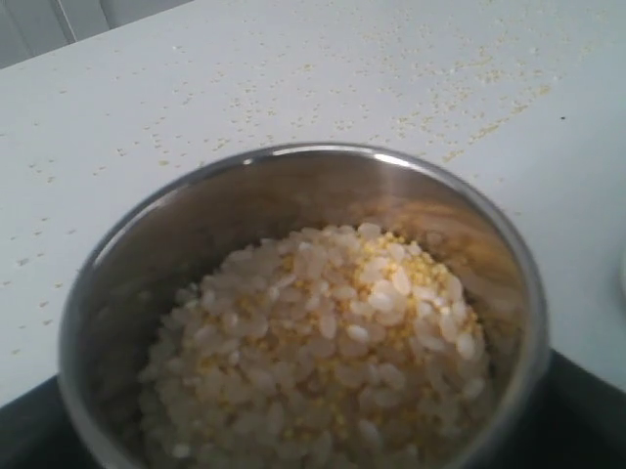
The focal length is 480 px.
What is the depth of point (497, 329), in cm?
9.1
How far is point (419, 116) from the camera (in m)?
0.235
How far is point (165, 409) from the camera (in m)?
0.091
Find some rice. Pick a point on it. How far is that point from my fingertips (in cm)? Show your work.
Where the fingertips would meet: at (318, 341), depth: about 12.0 cm
Rice: at (329, 347), depth: about 9.1 cm
Ahead = object depth - fingertip depth = 9.1 - 12.0 = -2.9 cm
Right of the fingertips: about 0.2 cm
Down from the fingertips: about -0.7 cm
Total distance = sqrt(ahead^2 + right^2 + down^2) = sqrt((-2.9)^2 + 0.2^2 + (-0.7)^2) = 3.0 cm
